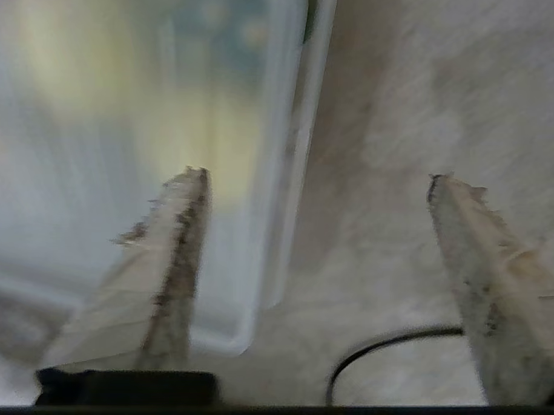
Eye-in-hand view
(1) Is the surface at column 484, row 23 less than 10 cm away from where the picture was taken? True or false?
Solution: false
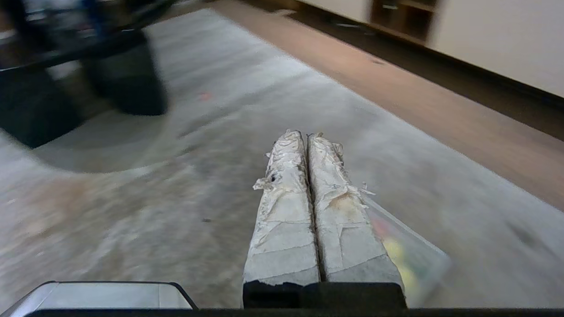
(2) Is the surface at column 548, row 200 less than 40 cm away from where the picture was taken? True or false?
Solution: false
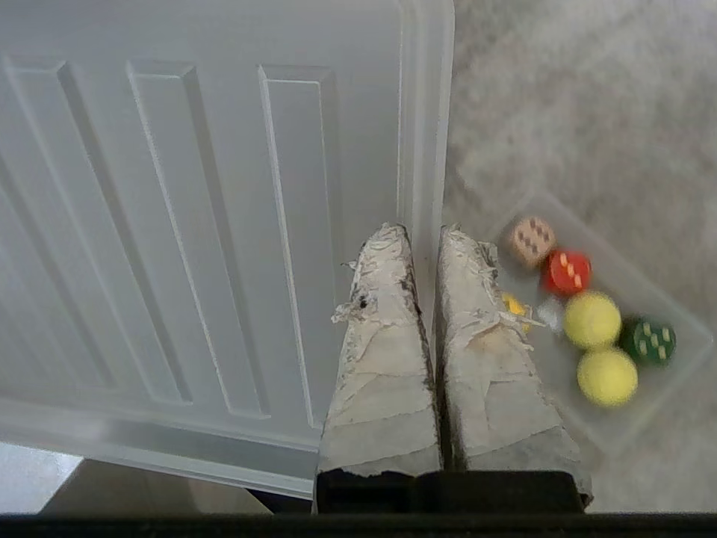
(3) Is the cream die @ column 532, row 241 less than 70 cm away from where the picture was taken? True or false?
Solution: true
